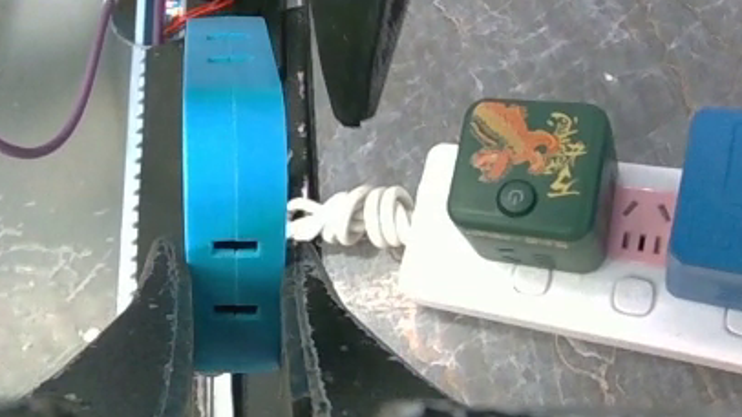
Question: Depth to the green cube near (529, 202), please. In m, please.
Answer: Around 0.302 m

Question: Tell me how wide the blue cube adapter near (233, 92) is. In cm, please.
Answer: Around 1.6 cm

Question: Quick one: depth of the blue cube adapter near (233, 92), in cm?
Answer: Around 12.9 cm

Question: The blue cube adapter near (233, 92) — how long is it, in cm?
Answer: Around 6.7 cm

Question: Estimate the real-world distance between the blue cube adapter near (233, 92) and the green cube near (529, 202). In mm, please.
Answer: Around 206 mm

